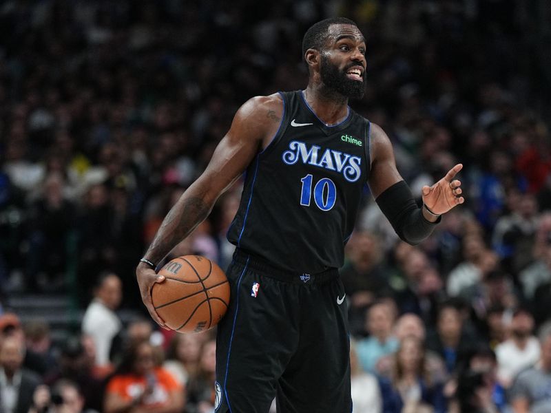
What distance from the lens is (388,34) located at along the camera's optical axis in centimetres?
3003

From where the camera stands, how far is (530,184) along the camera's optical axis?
82.9 ft

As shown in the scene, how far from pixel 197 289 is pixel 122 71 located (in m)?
18.1

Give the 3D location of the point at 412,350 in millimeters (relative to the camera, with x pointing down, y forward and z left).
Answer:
(1337, 16539, -1273)

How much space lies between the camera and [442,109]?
91.7 ft

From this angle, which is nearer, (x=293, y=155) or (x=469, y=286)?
(x=293, y=155)

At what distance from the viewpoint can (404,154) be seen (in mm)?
25144

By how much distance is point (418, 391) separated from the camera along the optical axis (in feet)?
54.3

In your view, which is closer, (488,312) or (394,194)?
(394,194)

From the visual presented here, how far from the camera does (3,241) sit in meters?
21.1

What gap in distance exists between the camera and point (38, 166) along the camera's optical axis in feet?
73.8

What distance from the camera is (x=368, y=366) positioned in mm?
17622

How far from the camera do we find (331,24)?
8918mm

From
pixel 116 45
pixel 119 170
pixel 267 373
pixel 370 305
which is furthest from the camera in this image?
pixel 116 45

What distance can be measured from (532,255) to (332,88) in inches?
516

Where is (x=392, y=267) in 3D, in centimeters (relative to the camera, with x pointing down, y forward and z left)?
(71, 2081, -136)

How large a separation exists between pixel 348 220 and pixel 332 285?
345mm

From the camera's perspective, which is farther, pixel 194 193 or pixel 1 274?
pixel 1 274

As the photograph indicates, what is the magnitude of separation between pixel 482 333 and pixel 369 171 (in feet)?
34.5

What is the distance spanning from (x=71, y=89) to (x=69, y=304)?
5.52 metres

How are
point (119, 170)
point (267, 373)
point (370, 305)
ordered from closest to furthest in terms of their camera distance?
1. point (267, 373)
2. point (370, 305)
3. point (119, 170)

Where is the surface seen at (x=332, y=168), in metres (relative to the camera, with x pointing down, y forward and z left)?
(-0.18, 8.71, -0.28)

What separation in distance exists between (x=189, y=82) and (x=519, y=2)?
299 inches
